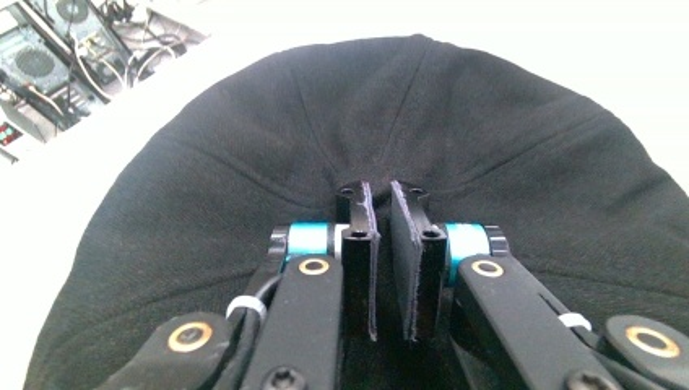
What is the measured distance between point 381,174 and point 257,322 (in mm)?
101

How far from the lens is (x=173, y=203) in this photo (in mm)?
137

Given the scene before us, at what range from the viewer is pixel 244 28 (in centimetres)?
28.7

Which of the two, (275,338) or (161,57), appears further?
(161,57)

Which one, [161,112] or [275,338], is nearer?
[275,338]

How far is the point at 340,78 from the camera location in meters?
0.182

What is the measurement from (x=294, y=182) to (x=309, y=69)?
0.066m

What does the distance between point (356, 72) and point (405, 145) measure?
50 millimetres

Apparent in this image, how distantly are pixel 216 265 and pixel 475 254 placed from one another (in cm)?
8.5

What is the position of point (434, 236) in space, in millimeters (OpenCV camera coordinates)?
(21, 10, 81)

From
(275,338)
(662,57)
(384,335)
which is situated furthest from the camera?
(662,57)

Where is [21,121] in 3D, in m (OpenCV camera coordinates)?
(-1.049, -0.241, 1.138)

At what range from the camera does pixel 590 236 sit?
11.3 centimetres

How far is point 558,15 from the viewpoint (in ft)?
0.787

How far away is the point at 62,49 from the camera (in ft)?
3.389

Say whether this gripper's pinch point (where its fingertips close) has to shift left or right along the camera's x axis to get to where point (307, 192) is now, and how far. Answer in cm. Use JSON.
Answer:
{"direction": "left", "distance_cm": 2.5}

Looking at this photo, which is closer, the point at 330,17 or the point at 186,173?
the point at 186,173

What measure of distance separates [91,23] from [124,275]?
1436mm

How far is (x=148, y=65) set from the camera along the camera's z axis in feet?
4.241

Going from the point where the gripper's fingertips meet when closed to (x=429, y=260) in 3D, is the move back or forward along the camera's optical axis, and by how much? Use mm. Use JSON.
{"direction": "back", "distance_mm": 34}

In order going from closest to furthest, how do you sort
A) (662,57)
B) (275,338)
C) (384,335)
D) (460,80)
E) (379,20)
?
(275,338) < (384,335) < (460,80) < (662,57) < (379,20)

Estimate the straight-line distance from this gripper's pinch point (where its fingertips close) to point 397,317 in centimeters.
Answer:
3.2

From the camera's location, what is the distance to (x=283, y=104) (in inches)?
6.92

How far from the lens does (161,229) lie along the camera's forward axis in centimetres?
12.9

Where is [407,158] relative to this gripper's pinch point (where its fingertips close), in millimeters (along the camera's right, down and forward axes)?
(19, -24, 46)

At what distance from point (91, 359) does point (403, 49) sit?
0.181m

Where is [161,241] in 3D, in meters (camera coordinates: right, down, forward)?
(-0.065, 0.017, 0.125)
